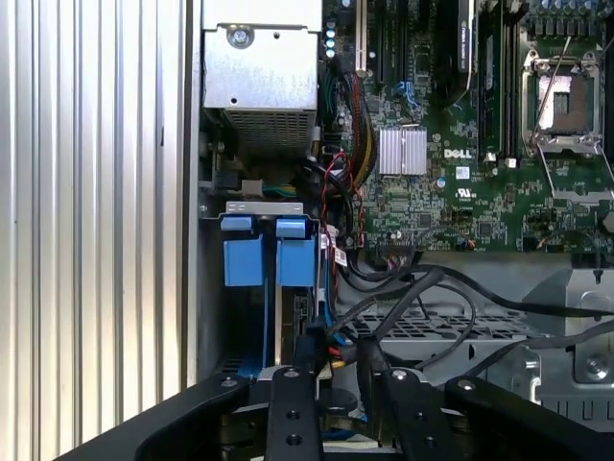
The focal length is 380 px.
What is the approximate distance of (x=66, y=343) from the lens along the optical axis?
0.36 metres

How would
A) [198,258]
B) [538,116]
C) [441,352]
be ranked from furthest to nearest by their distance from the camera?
[538,116] > [441,352] > [198,258]

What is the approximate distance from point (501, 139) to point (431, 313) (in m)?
0.17

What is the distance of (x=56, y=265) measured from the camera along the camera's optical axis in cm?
36.2

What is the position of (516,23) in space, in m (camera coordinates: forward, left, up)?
(0.354, -0.198, 0.200)

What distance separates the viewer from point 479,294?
14.40 inches

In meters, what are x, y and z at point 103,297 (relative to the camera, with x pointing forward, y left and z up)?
(0.365, 0.197, -0.060)

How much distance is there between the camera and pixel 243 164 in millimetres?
281

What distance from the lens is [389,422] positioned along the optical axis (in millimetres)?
94

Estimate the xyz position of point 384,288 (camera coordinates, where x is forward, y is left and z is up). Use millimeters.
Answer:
(335, -69, -47)

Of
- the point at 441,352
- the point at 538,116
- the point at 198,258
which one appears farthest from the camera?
the point at 538,116

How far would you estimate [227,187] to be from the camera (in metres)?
0.24

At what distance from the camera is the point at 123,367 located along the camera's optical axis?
36.6 cm

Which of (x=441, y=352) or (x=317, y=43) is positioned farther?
(x=441, y=352)

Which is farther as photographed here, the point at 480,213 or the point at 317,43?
the point at 480,213

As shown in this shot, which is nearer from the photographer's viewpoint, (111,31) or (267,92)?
(267,92)

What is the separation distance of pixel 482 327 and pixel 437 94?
0.21 meters

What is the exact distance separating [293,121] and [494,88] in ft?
0.71

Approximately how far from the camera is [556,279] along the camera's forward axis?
0.29 meters

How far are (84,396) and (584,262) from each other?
0.51 meters

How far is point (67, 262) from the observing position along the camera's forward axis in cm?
36.3

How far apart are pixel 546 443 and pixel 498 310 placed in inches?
12.38

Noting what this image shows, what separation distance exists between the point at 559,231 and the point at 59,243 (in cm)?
48.1
